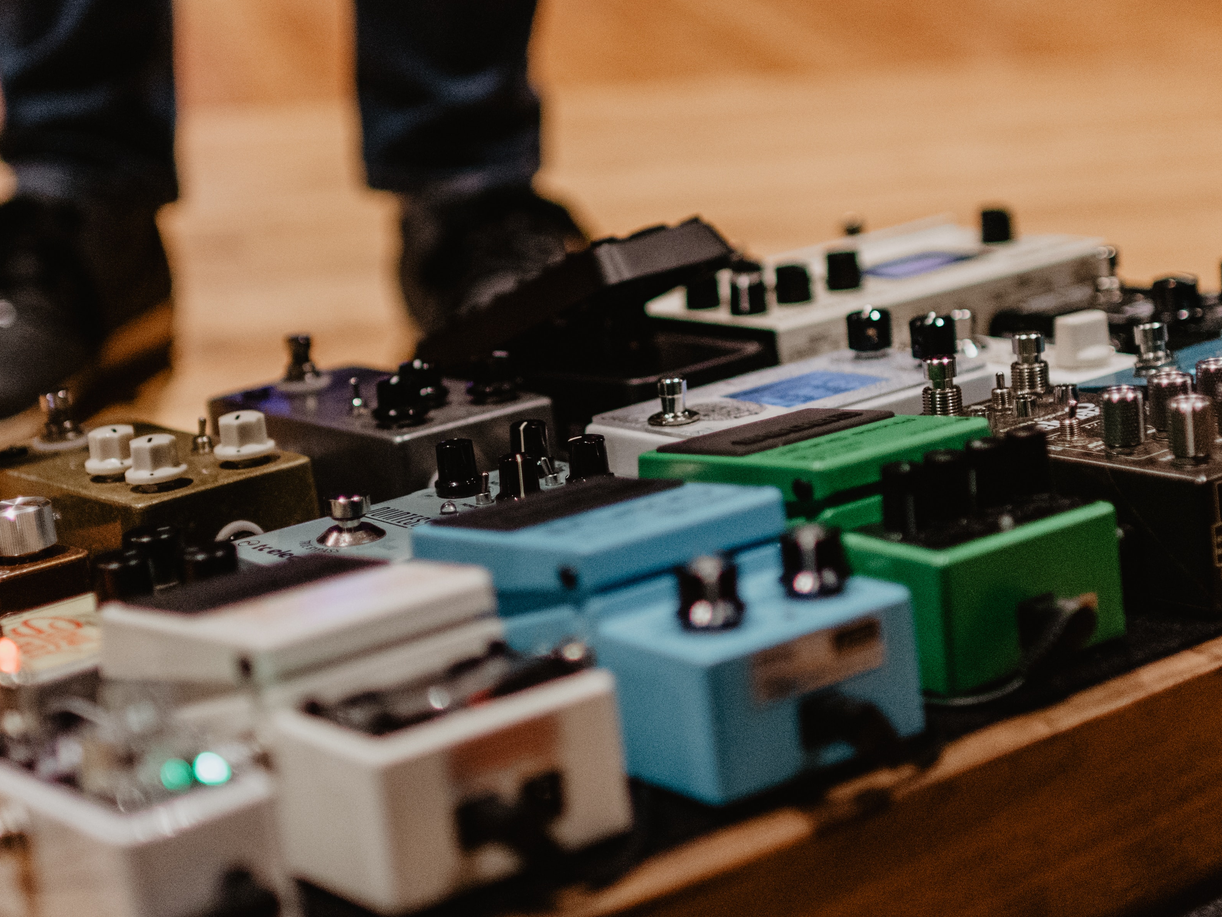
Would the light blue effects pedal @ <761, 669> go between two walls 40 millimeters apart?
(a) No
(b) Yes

a

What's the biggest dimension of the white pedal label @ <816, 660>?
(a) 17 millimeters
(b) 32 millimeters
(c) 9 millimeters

b

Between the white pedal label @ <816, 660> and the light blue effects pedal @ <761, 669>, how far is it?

15 millimeters

